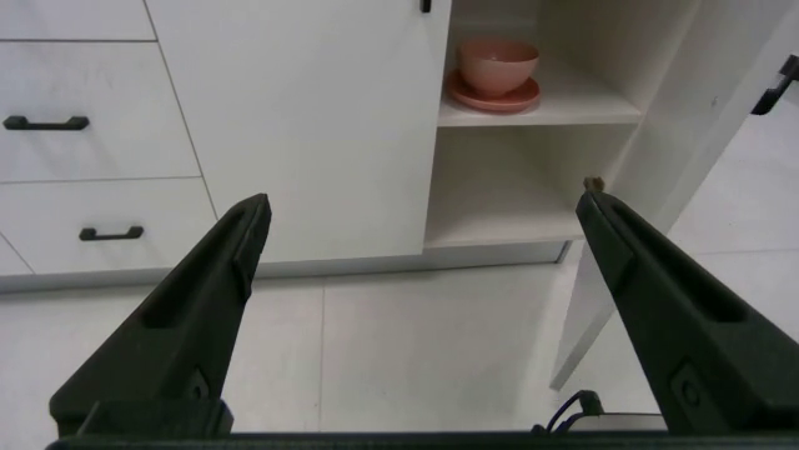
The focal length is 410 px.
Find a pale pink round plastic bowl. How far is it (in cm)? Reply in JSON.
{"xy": [487, 70], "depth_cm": 67.2}
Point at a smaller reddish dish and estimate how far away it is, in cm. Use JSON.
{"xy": [517, 100], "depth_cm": 69.6}
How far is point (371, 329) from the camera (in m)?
0.828
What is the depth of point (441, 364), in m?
0.783
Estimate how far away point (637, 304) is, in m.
0.100
